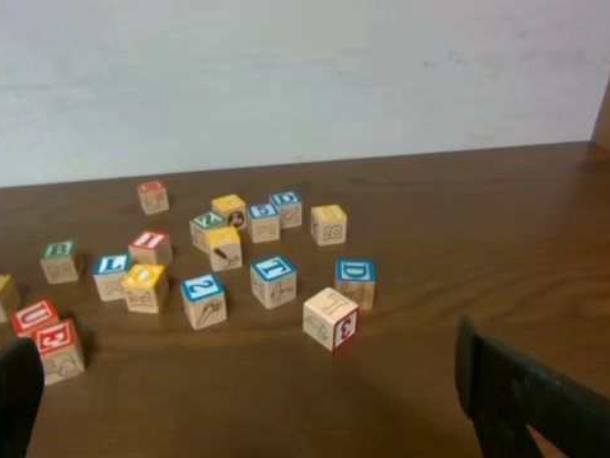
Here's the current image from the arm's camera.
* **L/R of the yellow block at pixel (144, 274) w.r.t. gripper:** left
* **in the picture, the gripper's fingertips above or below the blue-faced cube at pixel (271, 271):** below
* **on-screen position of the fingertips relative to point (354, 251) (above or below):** below
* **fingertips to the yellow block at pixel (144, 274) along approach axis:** 9.2in
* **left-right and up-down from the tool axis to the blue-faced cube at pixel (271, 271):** right by 0.8in, down by 4.3in
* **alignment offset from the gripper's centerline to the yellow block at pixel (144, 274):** left by 3.5in, down by 4.4in
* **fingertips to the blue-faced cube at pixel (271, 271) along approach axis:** 9.1in
